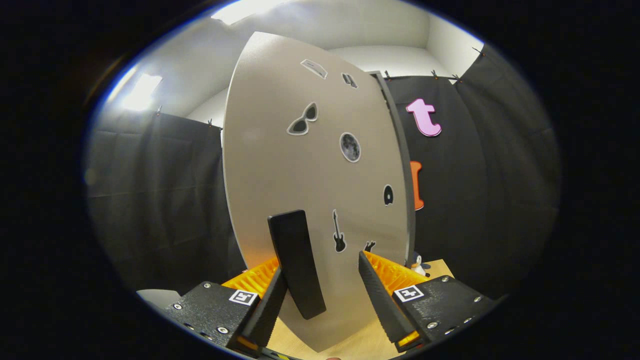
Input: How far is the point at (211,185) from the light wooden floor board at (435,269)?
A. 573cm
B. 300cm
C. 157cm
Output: C.
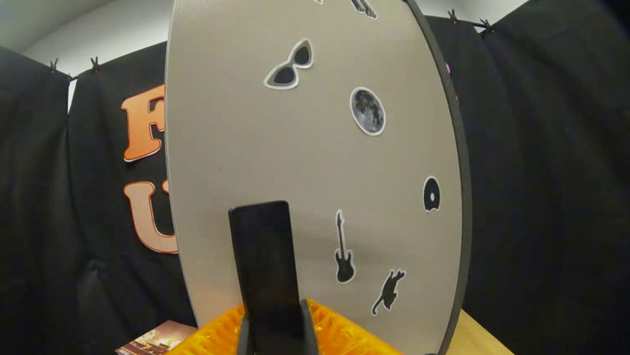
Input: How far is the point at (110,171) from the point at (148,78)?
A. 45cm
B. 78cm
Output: A.
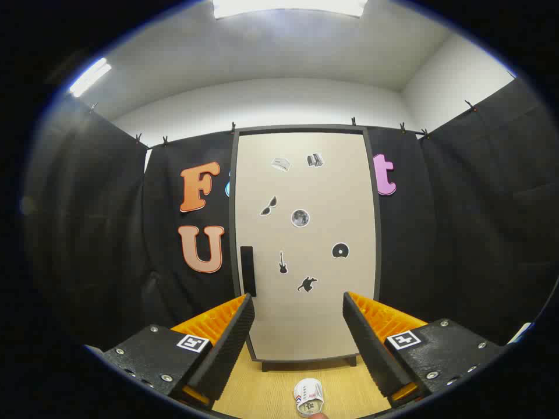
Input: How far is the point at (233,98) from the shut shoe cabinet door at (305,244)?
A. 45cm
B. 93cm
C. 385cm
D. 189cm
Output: D.
